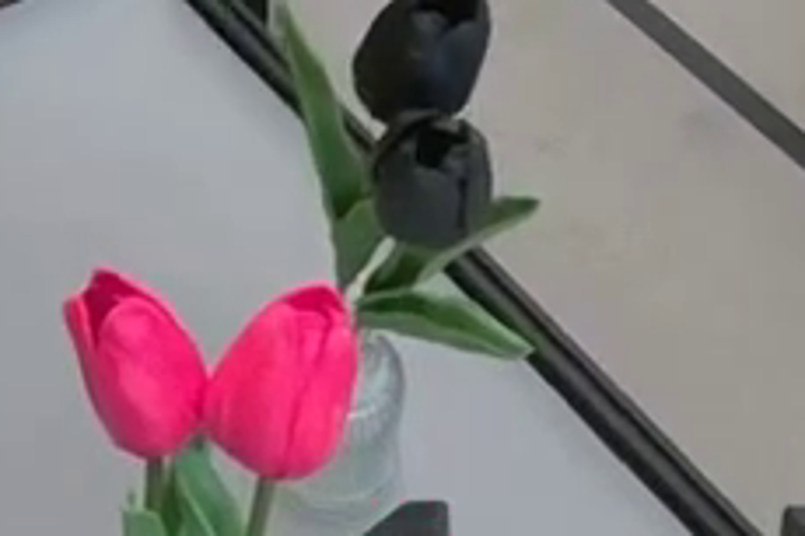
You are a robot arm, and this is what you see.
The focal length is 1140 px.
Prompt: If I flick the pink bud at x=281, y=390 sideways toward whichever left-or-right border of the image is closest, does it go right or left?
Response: left

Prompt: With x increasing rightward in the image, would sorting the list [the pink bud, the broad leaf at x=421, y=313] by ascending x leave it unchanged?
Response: yes

